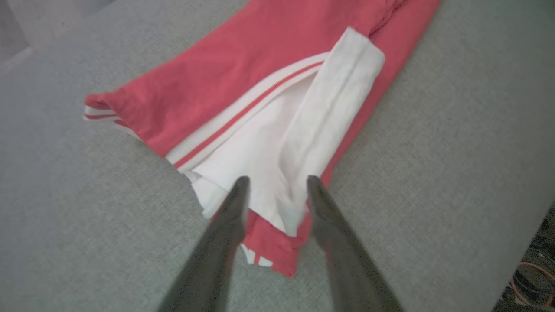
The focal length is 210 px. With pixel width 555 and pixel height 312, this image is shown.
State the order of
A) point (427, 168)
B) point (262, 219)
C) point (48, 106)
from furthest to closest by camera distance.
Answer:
point (48, 106) > point (427, 168) > point (262, 219)

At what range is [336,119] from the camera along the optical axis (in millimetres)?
134

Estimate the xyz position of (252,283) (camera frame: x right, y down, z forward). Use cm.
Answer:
(-1.6, 7.5, 13.3)

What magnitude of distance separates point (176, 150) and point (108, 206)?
0.065m

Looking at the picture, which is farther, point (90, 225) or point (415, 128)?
point (415, 128)

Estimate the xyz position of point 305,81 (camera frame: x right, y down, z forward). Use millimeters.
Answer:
(20, -58, 148)

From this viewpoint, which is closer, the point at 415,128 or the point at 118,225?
the point at 118,225

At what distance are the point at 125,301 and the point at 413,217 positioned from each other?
0.200 metres

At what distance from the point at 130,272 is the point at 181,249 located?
0.035m

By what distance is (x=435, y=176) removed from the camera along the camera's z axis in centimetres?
15.5

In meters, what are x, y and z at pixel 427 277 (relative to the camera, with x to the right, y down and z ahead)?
(0.101, 0.076, 0.138)

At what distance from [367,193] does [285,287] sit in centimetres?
8.3

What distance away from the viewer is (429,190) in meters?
0.153

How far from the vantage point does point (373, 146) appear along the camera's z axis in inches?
6.27

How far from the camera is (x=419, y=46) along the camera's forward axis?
187 millimetres

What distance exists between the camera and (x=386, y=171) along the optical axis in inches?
6.09

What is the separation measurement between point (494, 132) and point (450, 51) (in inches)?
3.24

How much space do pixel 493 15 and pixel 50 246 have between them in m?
0.447

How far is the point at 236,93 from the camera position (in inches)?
5.91

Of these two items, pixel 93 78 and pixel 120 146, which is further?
pixel 93 78

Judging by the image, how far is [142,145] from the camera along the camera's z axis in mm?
161

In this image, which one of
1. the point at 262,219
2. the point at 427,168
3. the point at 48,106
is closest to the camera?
the point at 262,219

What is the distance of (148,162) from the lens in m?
0.156
